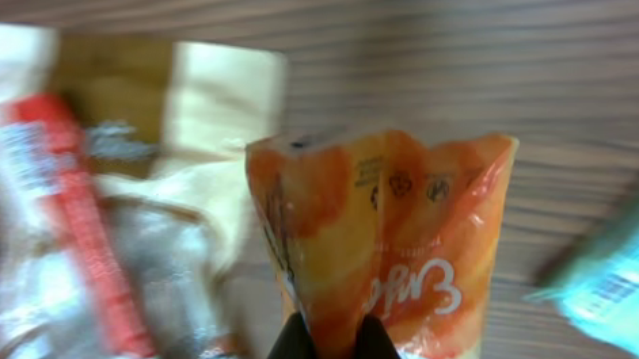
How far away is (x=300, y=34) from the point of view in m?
0.19

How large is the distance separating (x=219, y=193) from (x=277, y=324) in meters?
0.08

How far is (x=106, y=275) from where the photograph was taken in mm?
202

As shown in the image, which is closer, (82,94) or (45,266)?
(82,94)

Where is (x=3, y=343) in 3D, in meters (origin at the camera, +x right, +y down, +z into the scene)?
(-0.180, 0.094, 0.260)

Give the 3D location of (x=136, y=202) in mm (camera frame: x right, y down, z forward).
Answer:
(-80, 10, 198)

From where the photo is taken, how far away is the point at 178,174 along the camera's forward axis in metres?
0.20

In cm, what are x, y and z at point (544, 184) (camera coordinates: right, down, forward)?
(10.1, 0.2, 19.1)

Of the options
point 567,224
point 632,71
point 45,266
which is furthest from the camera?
point 45,266

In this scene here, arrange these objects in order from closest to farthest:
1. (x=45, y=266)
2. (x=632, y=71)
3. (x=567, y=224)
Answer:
(x=632, y=71) → (x=567, y=224) → (x=45, y=266)

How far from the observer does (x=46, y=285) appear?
0.807 ft

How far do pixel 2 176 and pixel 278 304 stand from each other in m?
0.16

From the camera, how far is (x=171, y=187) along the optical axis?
19.9cm

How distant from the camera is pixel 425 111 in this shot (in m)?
0.19

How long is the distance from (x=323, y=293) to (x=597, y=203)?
164mm

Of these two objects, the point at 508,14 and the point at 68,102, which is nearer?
the point at 508,14

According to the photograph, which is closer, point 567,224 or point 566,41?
point 566,41

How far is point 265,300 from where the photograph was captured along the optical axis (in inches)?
9.49

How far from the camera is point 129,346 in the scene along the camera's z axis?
20.6 cm

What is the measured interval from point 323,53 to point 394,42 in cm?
3.0

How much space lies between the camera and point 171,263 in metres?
0.22

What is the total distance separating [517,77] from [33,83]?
0.731 feet

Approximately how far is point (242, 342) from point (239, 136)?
0.12m
